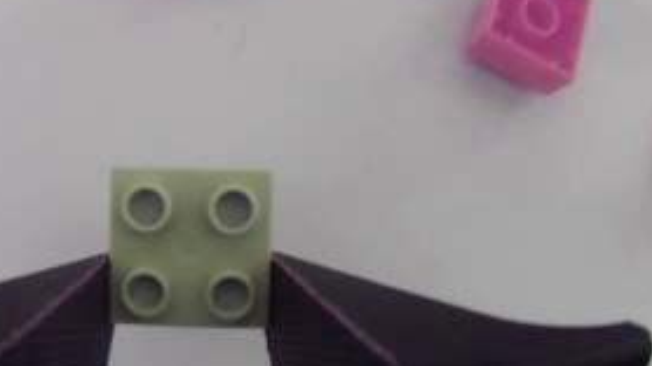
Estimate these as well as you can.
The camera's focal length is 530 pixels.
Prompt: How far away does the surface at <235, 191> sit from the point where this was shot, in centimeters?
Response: 10.1

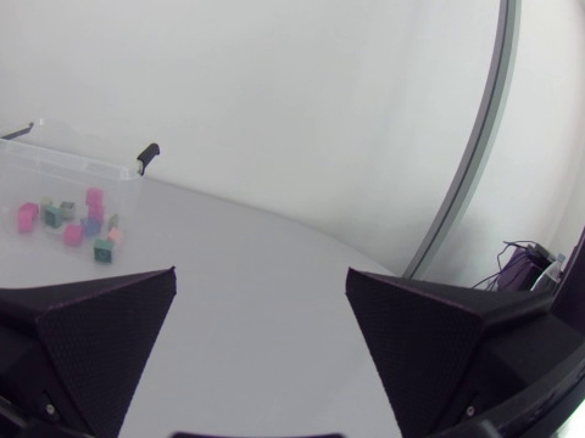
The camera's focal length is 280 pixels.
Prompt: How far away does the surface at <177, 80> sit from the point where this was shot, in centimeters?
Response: 62.6

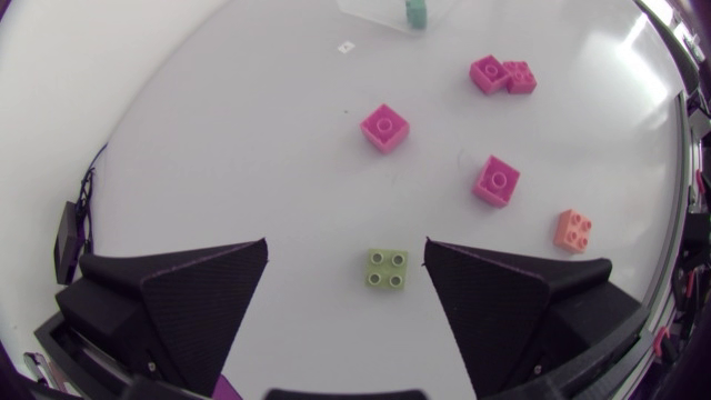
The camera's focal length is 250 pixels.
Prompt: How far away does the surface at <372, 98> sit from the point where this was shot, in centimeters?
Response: 25.0

